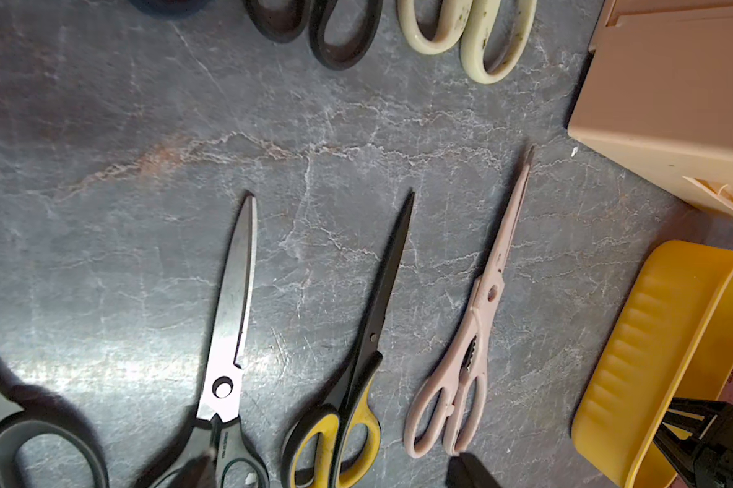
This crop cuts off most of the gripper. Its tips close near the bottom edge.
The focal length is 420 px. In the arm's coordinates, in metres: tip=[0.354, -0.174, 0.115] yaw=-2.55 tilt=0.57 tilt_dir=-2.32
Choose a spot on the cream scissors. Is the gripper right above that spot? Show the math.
Cream scissors: at (461, 370)
Going straight down, the gripper lands at: (202, 294)
Offset right in the picture ≈ 0.169 m
Offset up in the picture ≈ -0.100 m
Picture right, in the arm's axes = (cos(yaw), sin(yaw)) = (cos(-2.55), sin(-2.55)) = (-0.830, -0.558)
Picture up, in the arm's axes = (-sin(yaw), cos(yaw)) = (0.558, -0.830)
Move = offset right * picture right + offset up * picture up = 0.169 * (-0.830, -0.558) + (-0.100) * (0.558, -0.830) = (-0.196, -0.011) m
Target = tip + move = (0.354, -0.174) + (-0.196, -0.011) = (0.158, -0.185) m
Length of the move = sqrt((-0.196)^2 + (-0.011)^2) = 0.196 m
Lined up (within 0.02 m)? 0.196 >= 0.02, so no
